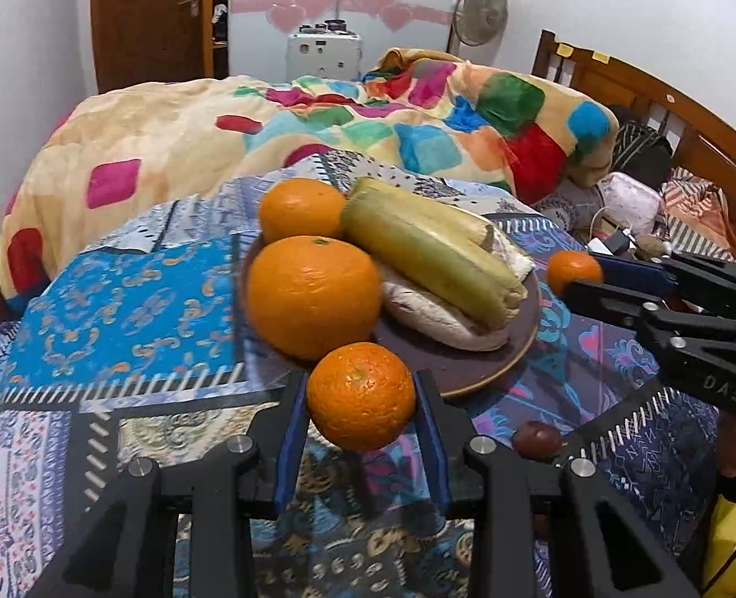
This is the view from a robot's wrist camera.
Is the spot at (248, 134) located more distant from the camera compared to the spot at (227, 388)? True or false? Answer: True.
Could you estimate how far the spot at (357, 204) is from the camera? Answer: 19.0 cm.
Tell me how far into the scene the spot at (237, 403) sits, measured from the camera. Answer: 16.1 cm.
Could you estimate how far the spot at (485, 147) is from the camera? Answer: 54.6 cm.
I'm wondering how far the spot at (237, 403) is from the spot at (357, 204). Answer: 12.8 cm.
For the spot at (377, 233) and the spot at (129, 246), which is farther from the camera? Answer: The spot at (129, 246).
